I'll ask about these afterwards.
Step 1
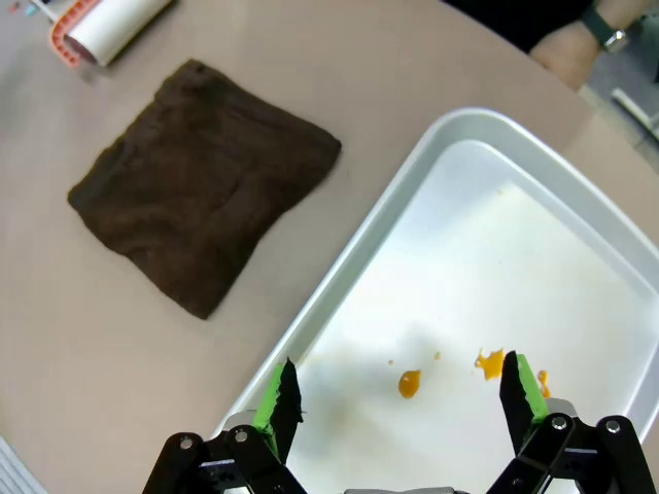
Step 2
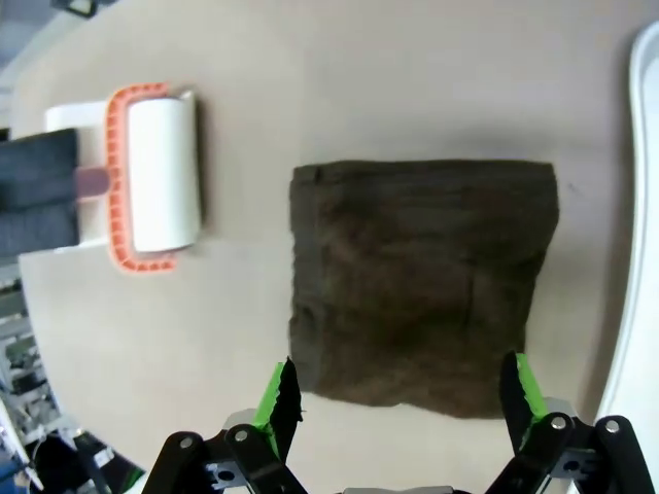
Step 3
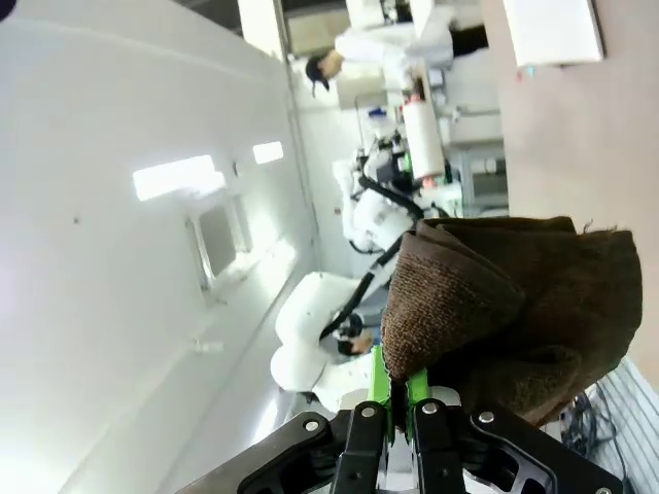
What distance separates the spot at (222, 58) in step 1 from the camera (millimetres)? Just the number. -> 277
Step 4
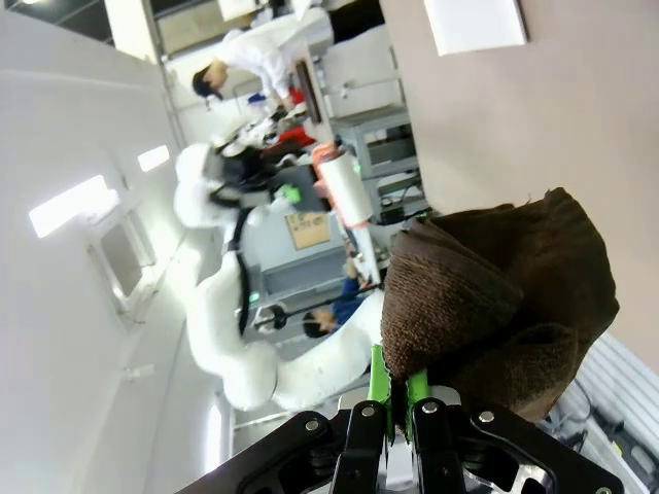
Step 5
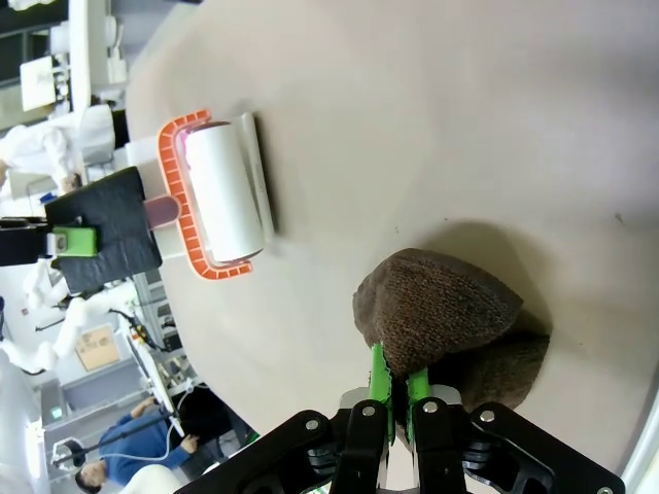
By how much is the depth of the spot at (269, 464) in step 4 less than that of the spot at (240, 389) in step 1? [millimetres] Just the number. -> 153
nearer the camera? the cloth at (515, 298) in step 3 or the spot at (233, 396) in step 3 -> cloth at (515, 298) in step 3
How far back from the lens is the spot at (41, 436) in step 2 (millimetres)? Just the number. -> 1444
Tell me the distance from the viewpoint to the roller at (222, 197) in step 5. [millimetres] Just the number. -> 253
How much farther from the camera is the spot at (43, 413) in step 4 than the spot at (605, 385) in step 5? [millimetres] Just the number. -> 1210
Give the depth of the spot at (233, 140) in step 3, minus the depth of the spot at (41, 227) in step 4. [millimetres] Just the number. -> 1687
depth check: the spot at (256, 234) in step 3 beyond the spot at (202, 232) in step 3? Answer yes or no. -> Yes.
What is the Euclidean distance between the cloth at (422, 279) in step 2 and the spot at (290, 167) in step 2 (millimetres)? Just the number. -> 109
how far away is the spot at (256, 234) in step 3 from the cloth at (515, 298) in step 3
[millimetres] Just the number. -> 3759
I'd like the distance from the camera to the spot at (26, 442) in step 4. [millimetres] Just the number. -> 1148
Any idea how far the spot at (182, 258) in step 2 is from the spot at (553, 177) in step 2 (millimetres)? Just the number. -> 270
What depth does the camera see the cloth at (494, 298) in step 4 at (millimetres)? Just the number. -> 118
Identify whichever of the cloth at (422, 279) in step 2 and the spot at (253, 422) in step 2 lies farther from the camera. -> cloth at (422, 279) in step 2
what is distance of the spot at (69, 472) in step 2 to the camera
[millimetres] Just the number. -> 1499
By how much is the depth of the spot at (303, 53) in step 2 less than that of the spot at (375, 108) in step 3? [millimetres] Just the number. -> 5169
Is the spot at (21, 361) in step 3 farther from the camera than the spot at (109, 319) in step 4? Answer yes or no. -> No.
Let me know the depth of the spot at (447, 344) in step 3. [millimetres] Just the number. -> 124
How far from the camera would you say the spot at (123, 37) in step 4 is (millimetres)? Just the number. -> 4084
